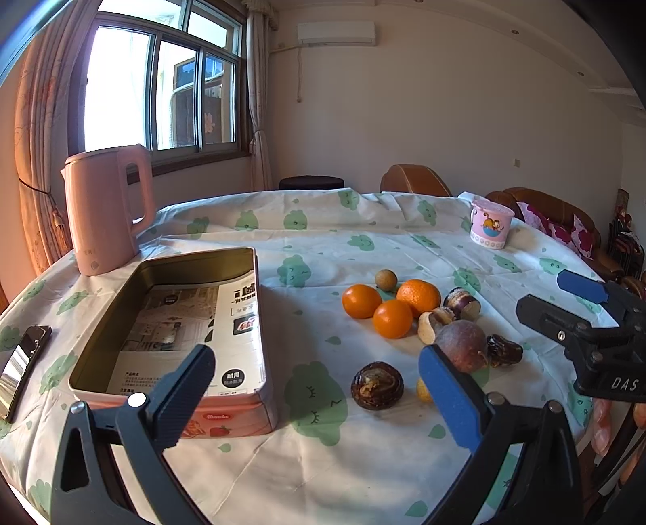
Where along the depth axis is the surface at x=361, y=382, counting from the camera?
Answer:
~0.15 m
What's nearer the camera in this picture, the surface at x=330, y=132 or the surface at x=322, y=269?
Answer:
the surface at x=322, y=269
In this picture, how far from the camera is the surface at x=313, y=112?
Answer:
~2.13 m
